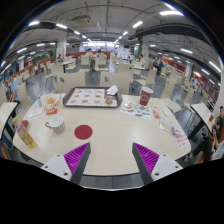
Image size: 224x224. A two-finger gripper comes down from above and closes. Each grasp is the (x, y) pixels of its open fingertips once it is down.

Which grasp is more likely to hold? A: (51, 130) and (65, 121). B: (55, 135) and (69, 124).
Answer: A

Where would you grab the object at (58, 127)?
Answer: [[50, 128], [65, 121]]

